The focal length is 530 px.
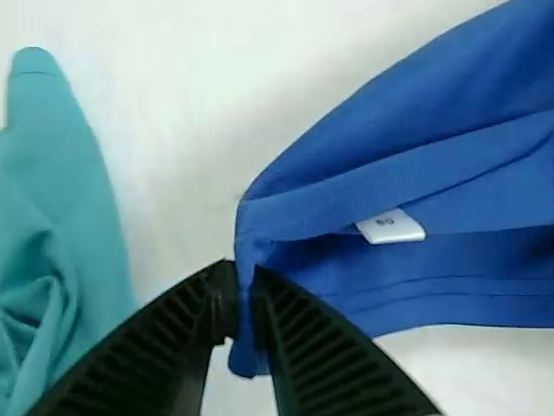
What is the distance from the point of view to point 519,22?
0.502 feet

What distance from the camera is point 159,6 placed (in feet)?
0.84

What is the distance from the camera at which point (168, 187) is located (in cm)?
24.5

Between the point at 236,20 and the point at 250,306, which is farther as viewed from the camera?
the point at 236,20

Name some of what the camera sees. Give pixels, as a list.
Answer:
- small white label [389,228]

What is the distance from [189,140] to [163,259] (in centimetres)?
5.6

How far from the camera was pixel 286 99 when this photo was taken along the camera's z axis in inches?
9.23

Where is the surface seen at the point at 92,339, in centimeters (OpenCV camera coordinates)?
(-7.1, 5.0, 20.3)

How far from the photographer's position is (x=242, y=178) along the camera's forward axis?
9.29 inches

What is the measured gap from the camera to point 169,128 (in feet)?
0.81

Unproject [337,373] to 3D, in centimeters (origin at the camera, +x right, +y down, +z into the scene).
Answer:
(1.1, 2.9, 9.3)

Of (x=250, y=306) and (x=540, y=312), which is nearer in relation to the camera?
(x=250, y=306)

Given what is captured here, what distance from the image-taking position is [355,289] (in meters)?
0.17

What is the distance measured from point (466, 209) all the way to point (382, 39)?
0.10 metres

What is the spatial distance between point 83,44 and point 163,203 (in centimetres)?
9.4

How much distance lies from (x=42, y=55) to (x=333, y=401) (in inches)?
8.93

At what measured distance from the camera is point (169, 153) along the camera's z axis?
0.25 m

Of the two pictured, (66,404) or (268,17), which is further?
(268,17)
